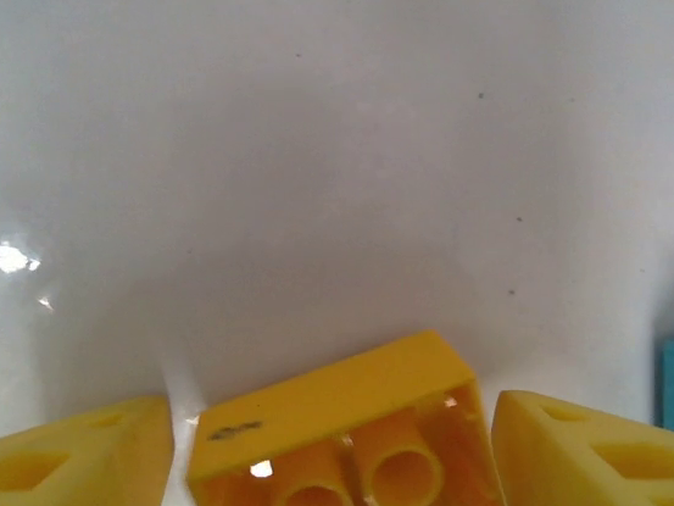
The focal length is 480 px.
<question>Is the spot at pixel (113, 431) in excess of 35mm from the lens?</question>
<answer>Yes</answer>
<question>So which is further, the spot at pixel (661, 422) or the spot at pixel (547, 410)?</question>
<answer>The spot at pixel (661, 422)</answer>
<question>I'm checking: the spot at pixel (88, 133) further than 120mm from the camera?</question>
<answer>No</answer>
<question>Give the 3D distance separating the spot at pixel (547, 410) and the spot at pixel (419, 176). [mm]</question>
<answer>47mm</answer>
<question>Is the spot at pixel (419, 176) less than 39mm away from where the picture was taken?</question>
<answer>No</answer>
